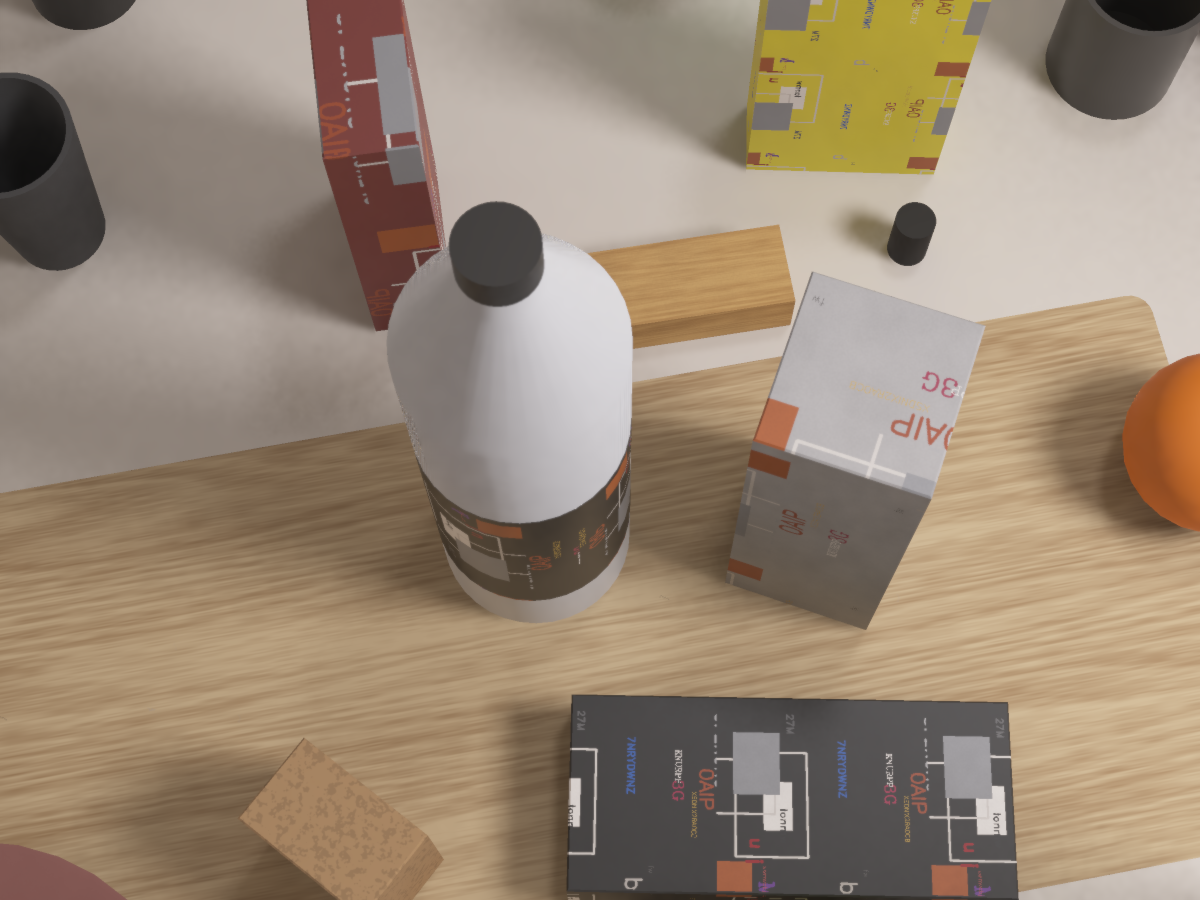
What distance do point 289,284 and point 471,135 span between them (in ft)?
0.400

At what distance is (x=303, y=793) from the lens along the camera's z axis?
0.770 m

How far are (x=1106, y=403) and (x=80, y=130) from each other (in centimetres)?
53.6

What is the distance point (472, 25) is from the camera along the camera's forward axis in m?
0.982

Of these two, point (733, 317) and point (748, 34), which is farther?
point (748, 34)

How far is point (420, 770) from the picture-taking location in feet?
2.786

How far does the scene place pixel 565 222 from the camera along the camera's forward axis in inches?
37.09

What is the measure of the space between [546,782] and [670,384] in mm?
202

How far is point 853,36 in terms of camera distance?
2.726 ft

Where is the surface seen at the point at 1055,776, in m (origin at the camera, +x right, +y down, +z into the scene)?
(0.206, 0.148, 0.845)

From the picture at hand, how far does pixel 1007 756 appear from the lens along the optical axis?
2.663 ft

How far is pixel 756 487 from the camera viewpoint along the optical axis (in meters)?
0.740

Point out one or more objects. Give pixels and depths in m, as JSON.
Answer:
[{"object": "box", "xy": [789, 799], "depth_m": 0.806}]

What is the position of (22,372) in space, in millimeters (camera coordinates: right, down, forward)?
(-284, -38, 918)

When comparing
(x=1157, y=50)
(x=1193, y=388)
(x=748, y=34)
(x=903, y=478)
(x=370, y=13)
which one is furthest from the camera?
(x=748, y=34)

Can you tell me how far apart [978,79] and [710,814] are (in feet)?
1.354

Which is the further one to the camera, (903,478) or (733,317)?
(733,317)

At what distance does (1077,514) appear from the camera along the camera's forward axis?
0.887m
